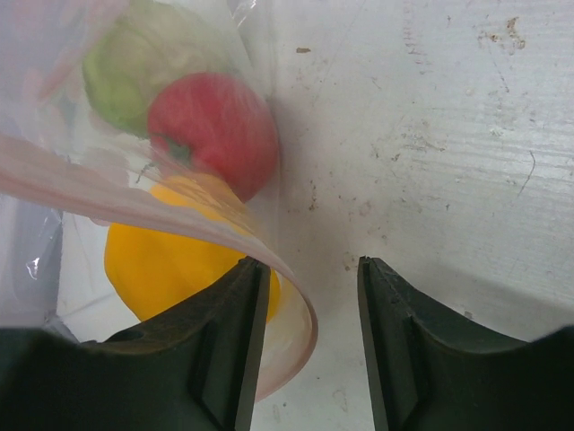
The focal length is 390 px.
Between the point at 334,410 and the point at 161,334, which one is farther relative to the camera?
the point at 334,410

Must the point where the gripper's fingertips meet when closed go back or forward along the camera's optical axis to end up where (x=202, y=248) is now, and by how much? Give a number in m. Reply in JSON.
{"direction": "forward", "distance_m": 0.023}

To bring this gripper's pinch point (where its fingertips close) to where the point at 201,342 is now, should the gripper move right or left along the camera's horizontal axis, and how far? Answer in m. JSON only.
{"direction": "left", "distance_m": 0.027}

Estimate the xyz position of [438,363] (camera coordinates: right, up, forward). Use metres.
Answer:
(0.024, -0.024, 0.060)

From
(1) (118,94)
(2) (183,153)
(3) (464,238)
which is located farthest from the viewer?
(1) (118,94)

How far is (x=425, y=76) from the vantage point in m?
0.191

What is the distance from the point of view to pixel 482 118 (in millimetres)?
171

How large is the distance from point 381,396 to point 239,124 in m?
0.156

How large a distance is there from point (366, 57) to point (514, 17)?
3.05 inches

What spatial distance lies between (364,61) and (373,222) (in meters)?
0.091

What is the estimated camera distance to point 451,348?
5.8cm

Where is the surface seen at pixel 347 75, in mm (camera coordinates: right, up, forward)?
(36, 82, 225)

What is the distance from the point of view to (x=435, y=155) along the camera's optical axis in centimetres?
18.7

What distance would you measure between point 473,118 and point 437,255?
2.65 inches

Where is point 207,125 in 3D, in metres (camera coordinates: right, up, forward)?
(-0.042, 0.048, 0.212)

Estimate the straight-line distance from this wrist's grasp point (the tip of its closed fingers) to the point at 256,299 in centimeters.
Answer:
2.7

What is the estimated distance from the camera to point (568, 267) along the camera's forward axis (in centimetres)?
14.7

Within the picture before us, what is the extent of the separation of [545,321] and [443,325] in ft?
0.354

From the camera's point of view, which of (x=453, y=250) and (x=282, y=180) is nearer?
(x=453, y=250)

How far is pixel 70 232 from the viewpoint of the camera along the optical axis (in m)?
0.537

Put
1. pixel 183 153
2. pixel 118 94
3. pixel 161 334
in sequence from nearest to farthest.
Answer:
pixel 161 334 < pixel 183 153 < pixel 118 94

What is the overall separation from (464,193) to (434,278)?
4.4 cm

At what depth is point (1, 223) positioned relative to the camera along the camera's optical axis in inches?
20.97

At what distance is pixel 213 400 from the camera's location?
0.084 meters

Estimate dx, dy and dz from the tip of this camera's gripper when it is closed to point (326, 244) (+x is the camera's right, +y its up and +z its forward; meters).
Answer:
(0.014, 0.000, 0.086)

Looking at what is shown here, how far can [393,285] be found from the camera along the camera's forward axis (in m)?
0.107

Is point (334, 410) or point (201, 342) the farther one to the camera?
point (334, 410)
